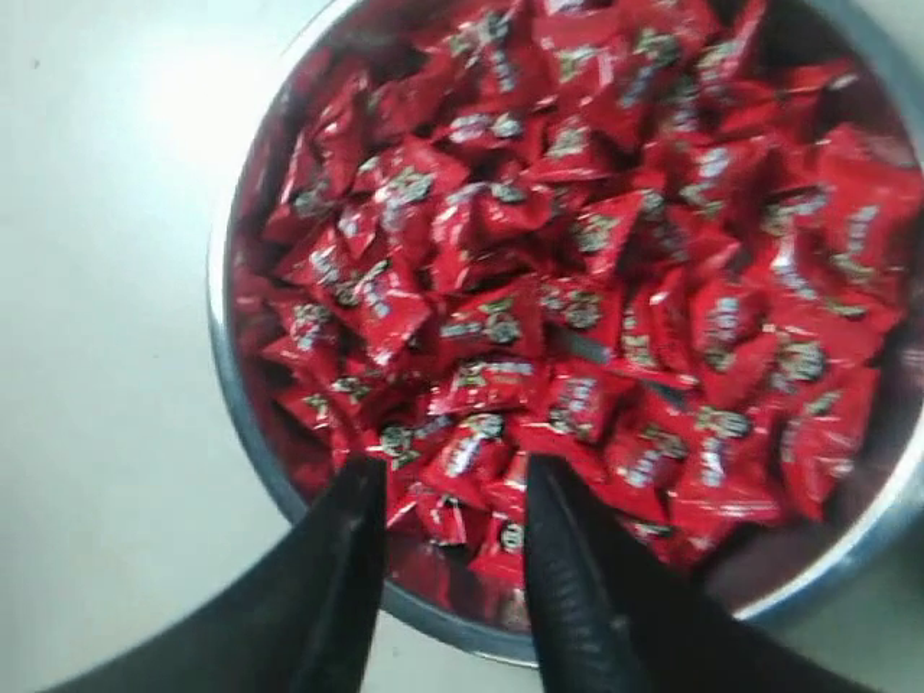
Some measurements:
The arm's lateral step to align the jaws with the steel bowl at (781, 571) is 8.6cm right.
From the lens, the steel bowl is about 19.0cm away.
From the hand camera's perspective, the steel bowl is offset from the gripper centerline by 5.8cm down.
